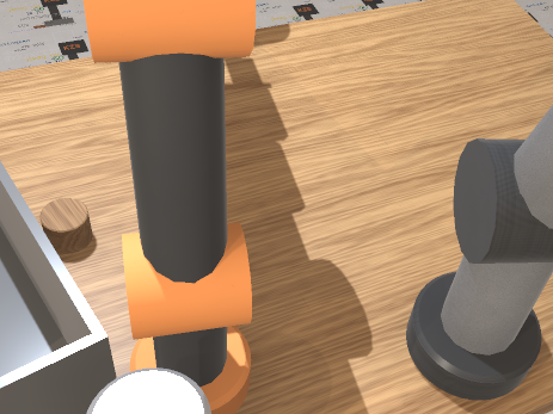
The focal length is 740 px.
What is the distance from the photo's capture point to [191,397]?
407 mm

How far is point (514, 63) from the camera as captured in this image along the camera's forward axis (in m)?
0.84

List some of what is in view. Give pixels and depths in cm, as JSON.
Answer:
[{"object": "cylinder", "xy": [67, 224], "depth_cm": 60.2}]

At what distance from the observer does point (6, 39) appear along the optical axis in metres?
2.19

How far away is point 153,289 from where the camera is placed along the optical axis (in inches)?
16.48

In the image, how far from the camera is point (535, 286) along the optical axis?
47.3 centimetres

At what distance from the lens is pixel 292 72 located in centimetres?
79.7

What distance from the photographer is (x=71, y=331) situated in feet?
1.68

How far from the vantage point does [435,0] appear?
91.3 cm
